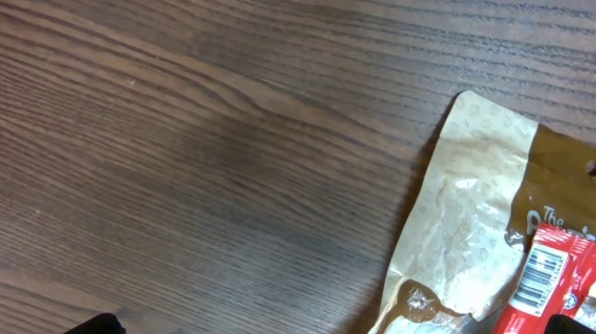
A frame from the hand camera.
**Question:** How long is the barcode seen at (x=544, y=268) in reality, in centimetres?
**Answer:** 3

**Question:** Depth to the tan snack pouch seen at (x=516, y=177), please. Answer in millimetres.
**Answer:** 194

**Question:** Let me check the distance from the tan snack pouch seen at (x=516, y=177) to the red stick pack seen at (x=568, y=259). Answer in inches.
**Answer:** 2

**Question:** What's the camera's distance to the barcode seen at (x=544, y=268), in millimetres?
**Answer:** 178

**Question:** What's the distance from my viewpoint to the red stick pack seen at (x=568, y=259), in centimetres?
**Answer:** 18

